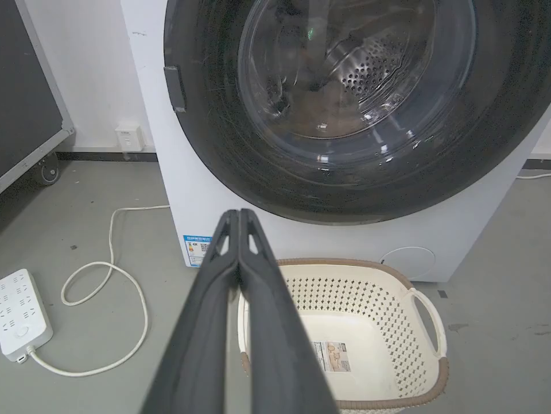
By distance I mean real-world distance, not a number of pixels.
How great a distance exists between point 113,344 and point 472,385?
0.711 metres

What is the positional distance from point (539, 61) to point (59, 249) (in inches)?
42.91

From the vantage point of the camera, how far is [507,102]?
0.375 meters

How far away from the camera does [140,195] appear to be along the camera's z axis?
96.7 cm

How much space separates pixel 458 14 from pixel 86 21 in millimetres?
1026

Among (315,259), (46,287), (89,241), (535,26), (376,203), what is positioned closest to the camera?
(535,26)

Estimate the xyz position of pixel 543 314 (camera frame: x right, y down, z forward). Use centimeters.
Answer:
(59.3, 23.7, 66.0)

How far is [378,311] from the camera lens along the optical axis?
59.9 cm

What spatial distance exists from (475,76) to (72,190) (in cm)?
121.5

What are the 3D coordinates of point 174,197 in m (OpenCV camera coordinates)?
(-0.202, -0.018, 0.543)

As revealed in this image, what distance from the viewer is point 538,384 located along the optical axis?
21.53 inches

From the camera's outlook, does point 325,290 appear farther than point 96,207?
No

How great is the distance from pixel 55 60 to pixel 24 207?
1.803 ft

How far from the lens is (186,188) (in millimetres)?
530

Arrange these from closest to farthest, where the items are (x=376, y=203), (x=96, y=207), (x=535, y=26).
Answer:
(x=535, y=26)
(x=376, y=203)
(x=96, y=207)

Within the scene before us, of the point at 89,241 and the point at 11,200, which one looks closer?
the point at 89,241

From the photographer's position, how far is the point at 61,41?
0.850 meters

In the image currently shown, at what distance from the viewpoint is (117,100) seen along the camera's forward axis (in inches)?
38.82

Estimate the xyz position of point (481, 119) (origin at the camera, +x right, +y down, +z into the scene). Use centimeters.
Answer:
(27.3, -11.6, 39.2)

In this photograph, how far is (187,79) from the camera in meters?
0.374

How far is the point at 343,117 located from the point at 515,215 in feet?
2.546

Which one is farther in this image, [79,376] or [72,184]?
[72,184]

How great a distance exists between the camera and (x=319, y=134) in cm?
49.8
